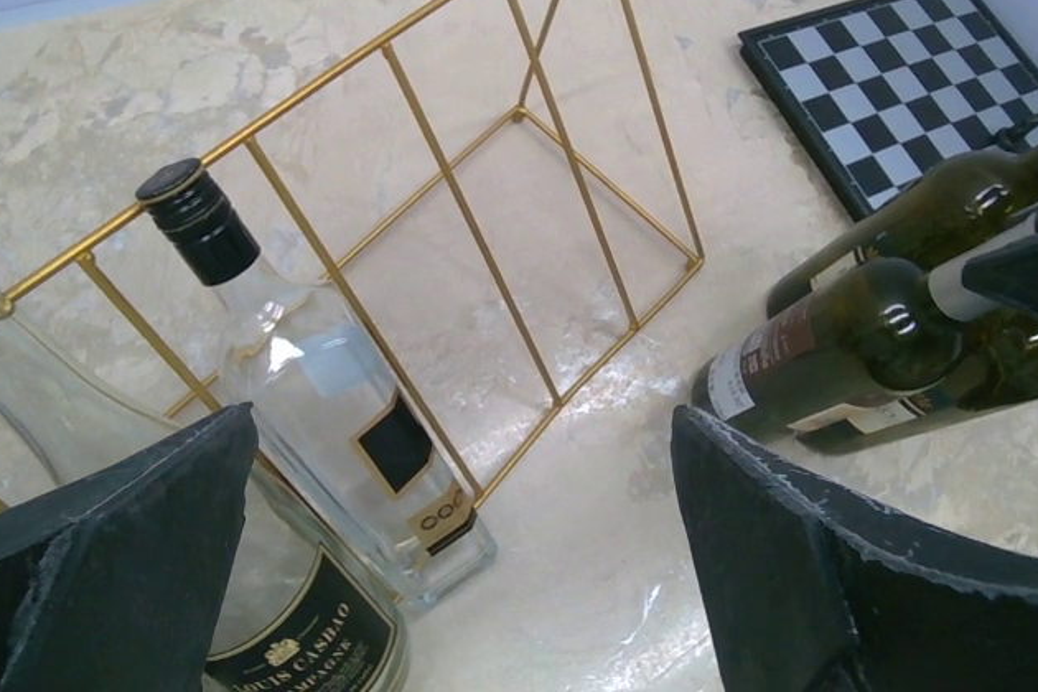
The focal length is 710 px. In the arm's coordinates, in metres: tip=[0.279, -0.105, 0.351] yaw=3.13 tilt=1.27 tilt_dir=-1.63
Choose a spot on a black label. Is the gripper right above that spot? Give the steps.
Black label: pixel (394, 440)
Going straight down, the gripper lands at: (399, 542)
Offset right in the image ≈ -0.007 m
Offset up in the image ≈ 0.042 m
Image right, in the arm's axes = (cos(yaw), sin(yaw)) = (cos(3.13), sin(3.13)) = (-1.000, 0.012)
Image up, in the arm's axes = (-sin(yaw), cos(yaw)) = (-0.012, -1.000)
Move = offset right * image right + offset up * image up = -0.007 * (-1.000, 0.012) + 0.042 * (-0.012, -1.000) = (0.006, -0.042) m
Goal = tip + move = (0.279, -0.105) + (0.006, -0.042) = (0.285, -0.147) m
Length of the move = sqrt(0.006^2 + (-0.042)^2) = 0.042 m
Lined up (within 0.02 m)? 0.042 >= 0.02, so no
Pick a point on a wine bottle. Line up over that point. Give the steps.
Wine bottle: pixel (953, 213)
Going straight down, the gripper lands at: (399, 542)
Offset right in the image ≈ 0.294 m
Offset up in the image ≈ 0.173 m
Image right, in the arm's axes = (cos(yaw), sin(yaw)) = (cos(3.13), sin(3.13)) = (-1.000, 0.012)
Image up, in the arm's axes = (-sin(yaw), cos(yaw)) = (-0.012, -1.000)
Move = offset right * image right + offset up * image up = 0.294 * (-1.000, 0.012) + 0.173 * (-0.012, -1.000) = (-0.296, -0.169) m
Goal = tip + move = (0.279, -0.105) + (-0.296, -0.169) = (-0.017, -0.274) m
Length of the move = sqrt((-0.296)^2 + (-0.169)^2) = 0.341 m
Already lined up (within 0.02 m)? 0.341 >= 0.02, so no
